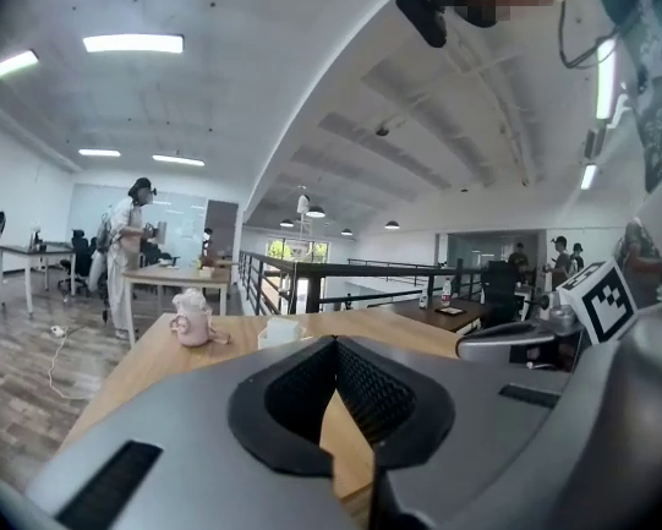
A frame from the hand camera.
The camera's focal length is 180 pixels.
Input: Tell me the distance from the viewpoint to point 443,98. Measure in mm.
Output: 1915 mm
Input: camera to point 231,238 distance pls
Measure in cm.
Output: 464.2 cm
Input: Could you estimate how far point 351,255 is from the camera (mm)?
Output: 6461 mm
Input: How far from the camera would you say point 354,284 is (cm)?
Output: 679.6 cm
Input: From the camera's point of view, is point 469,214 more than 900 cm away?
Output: nope
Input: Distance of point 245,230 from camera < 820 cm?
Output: yep
